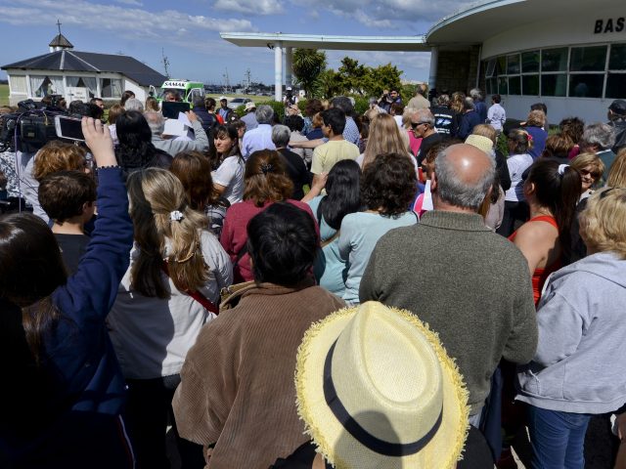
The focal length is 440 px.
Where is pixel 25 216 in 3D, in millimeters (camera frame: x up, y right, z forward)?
(63, -1002, 1521)

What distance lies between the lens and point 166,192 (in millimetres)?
2355

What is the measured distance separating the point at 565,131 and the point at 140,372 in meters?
5.74

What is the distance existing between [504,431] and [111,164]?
9.40 ft

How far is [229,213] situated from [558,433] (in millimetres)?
2505

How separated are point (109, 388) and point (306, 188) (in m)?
6.61

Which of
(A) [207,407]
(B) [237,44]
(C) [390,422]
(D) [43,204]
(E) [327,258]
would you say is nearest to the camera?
(C) [390,422]

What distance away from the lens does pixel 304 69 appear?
3659cm

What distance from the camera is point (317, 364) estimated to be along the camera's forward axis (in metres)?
1.38

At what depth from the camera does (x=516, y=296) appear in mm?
1858

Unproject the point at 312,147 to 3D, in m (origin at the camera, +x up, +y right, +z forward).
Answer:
(1.25, -0.01, 6.23)

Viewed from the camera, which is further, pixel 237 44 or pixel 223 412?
pixel 237 44

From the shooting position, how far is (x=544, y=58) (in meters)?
15.4

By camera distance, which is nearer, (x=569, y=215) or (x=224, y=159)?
(x=569, y=215)

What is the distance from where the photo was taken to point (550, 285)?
221 cm

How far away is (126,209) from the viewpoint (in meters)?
1.80

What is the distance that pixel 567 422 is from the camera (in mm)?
2221

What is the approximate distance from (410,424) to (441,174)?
1.23 m

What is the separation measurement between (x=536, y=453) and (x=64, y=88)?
53.7m

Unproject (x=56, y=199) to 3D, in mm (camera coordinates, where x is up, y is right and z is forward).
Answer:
(179, -1325, 2250)

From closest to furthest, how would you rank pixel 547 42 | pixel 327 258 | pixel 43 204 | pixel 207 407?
pixel 207 407, pixel 43 204, pixel 327 258, pixel 547 42

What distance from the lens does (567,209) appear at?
8.89ft

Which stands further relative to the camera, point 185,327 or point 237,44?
point 237,44
